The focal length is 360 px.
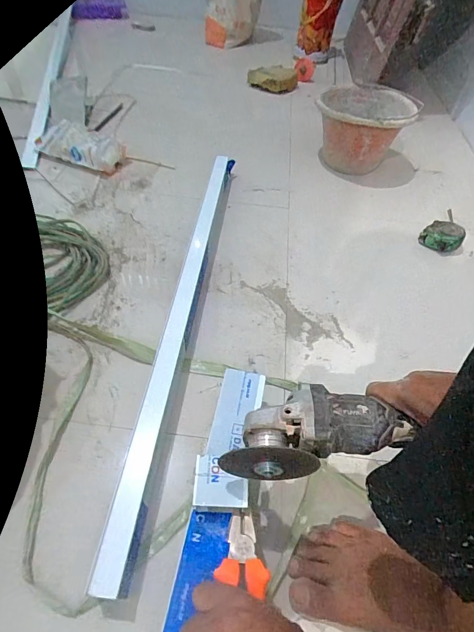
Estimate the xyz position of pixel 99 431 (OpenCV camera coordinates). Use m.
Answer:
(-0.203, 0.170, 0.529)

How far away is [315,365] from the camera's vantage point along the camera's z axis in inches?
24.66

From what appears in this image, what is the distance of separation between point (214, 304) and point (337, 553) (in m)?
0.433

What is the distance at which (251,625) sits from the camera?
0.976 feet

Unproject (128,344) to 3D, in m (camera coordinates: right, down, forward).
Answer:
(-0.179, 0.048, 0.594)

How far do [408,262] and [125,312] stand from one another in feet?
2.085

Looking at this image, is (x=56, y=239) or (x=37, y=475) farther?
(x=56, y=239)

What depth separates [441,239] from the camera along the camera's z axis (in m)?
0.809

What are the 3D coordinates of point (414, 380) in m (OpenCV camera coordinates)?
(0.188, 0.069, 0.380)

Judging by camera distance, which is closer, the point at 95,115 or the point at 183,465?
the point at 183,465

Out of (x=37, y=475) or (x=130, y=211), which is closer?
(x=37, y=475)

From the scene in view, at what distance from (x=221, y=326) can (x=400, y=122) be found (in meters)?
0.683

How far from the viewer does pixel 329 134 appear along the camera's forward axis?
36.61 inches

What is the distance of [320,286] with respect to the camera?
2.446 ft

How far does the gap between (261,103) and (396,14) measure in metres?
0.491

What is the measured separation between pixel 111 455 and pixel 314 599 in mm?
313

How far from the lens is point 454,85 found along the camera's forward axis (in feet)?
3.962

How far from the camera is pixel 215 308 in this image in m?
0.679

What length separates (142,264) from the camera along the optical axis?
74.5 cm

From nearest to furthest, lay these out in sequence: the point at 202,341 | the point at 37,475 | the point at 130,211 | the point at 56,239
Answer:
the point at 37,475
the point at 202,341
the point at 56,239
the point at 130,211

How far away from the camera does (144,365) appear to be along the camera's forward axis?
0.597 metres

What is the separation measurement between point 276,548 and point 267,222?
2.176 ft

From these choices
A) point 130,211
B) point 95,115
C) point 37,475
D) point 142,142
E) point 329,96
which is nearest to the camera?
point 37,475
